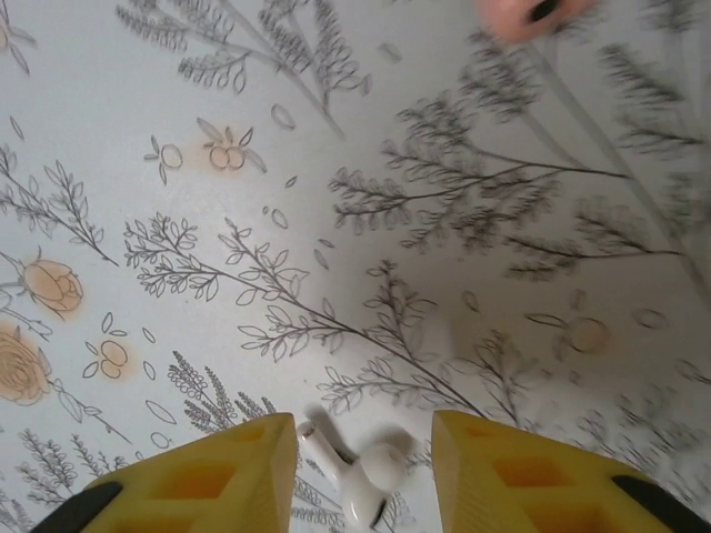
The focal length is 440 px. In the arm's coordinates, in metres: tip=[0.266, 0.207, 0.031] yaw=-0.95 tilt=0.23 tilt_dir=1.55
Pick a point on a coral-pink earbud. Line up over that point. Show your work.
Coral-pink earbud: pixel (517, 21)
Spot straight below the gripper: (379, 374)
Gap right in the image ≈ 0.026 m
Gap up in the image ≈ 0.078 m
Image right, in the arm's axes = (cos(yaw), sin(yaw)) = (cos(-0.95), sin(-0.95)) = (0.582, -0.813)
Image up, in the arm's axes = (-sin(yaw), cos(yaw)) = (0.813, 0.582)
Move = gap right × image right + gap up × image up = 0.026 × (0.582, -0.813) + 0.078 × (0.813, 0.582) = (0.079, 0.024) m
Goal = tip + move = (0.266, 0.207) + (0.079, 0.024) = (0.345, 0.231) m
Distance to move = √(0.079² + 0.024²) = 0.083 m
Lined up already (within 0.02 m)? 0.083 ≥ 0.02, so no
